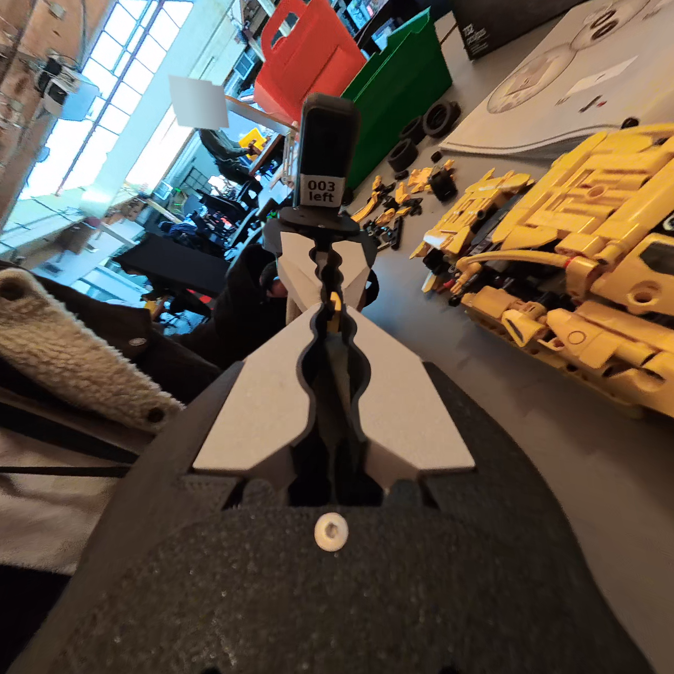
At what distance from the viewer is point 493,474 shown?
0.205ft

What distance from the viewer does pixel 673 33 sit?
196 millimetres

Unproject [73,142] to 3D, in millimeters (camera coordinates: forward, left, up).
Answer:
(4378, 4074, 3008)

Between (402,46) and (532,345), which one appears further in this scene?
(402,46)

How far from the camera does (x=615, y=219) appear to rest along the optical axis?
0.112 meters

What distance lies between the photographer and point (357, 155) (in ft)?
1.689

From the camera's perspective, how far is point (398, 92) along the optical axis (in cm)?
46.8

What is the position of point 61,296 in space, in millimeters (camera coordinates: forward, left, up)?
(294, 286, 42)

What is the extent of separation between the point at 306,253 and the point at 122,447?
21.8cm

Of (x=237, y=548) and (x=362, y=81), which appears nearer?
(x=237, y=548)

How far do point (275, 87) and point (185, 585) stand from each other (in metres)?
1.164

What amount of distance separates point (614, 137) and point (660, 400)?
12.0cm

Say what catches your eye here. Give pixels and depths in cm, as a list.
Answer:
- green bin [397,84]: 45.8 cm
- open booklet [547,94]: 28.3 cm
- large yellow model [569,277]: 12.1 cm

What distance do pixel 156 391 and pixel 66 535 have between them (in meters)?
0.108

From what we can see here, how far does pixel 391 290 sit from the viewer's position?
12.04 inches

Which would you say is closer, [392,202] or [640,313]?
[640,313]

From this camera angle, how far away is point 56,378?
21.6cm

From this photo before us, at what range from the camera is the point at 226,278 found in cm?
33.7
